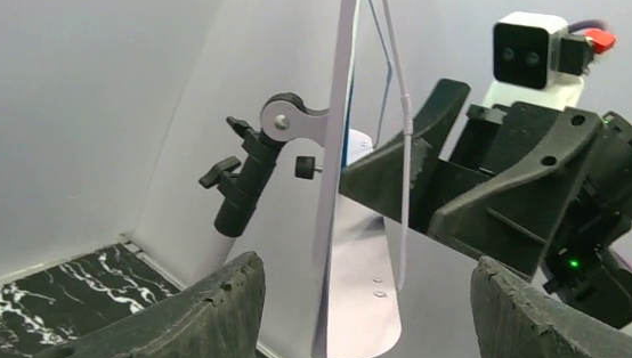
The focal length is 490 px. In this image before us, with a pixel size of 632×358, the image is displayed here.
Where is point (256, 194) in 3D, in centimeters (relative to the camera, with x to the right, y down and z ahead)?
(-4.3, 1.2, 37.7)

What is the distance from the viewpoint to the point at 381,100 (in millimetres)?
773

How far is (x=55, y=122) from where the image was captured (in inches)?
28.67

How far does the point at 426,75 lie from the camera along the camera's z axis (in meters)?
0.725

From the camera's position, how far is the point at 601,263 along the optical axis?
1.086ft

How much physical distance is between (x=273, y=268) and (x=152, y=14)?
45.7cm

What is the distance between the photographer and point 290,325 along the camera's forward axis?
2.986 feet

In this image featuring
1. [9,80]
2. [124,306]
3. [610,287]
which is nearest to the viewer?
[610,287]

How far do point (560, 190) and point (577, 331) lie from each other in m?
0.187

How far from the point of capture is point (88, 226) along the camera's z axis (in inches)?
35.52

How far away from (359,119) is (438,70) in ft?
0.483

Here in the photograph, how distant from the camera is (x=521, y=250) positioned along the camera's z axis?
0.244 m

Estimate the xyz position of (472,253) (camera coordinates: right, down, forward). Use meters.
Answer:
(0.075, 0.035, 0.227)

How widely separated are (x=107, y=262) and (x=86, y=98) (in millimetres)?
308

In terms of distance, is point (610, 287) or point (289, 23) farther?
point (289, 23)

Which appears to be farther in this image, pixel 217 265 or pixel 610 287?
pixel 217 265

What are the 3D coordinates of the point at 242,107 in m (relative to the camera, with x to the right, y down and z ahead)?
(-0.123, -0.122, 0.879)

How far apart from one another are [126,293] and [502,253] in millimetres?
760

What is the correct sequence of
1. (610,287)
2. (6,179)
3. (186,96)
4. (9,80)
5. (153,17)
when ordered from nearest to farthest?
(610,287) → (9,80) → (6,179) → (153,17) → (186,96)

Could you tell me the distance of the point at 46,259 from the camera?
845 mm

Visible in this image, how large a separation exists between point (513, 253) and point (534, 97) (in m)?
0.118

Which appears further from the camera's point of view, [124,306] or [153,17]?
[124,306]

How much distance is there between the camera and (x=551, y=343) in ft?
0.250
